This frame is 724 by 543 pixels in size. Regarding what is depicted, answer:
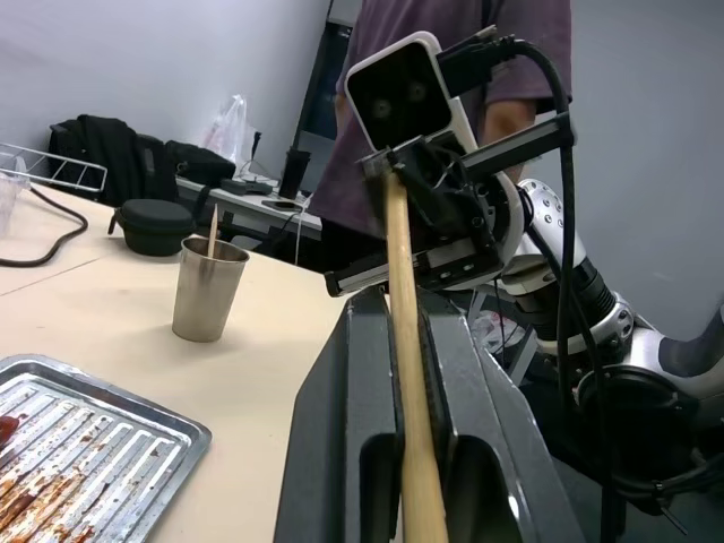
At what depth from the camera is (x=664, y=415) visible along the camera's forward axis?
28.6cm

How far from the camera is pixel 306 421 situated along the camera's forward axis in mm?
62

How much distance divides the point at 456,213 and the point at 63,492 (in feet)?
0.787

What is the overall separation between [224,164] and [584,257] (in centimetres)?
126.7

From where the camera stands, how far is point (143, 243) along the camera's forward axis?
0.577 metres

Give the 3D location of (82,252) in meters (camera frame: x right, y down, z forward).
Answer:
(-0.332, -0.026, 0.528)

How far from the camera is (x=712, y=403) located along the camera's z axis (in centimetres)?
27.8

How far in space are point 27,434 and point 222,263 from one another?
0.195m

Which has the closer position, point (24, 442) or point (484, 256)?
point (484, 256)

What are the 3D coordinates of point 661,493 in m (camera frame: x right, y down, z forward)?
(0.196, 0.143, 0.285)

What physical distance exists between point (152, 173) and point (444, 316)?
3.931ft

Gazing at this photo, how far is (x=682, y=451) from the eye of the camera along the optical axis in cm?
28.8

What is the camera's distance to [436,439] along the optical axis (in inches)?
2.42

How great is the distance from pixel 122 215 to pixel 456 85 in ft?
1.661

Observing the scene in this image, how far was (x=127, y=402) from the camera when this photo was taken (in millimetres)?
298

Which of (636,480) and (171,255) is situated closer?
(636,480)

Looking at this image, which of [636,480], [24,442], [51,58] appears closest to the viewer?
[24,442]

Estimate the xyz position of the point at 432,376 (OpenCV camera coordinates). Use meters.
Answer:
(0.011, 0.015, 0.067)

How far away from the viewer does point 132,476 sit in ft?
0.818

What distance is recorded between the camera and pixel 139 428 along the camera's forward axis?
0.286 metres

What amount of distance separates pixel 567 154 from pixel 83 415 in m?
0.310

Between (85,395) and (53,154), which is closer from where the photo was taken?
(85,395)

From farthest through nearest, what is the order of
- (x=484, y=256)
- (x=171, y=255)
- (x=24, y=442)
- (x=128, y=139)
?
1. (x=128, y=139)
2. (x=171, y=255)
3. (x=24, y=442)
4. (x=484, y=256)
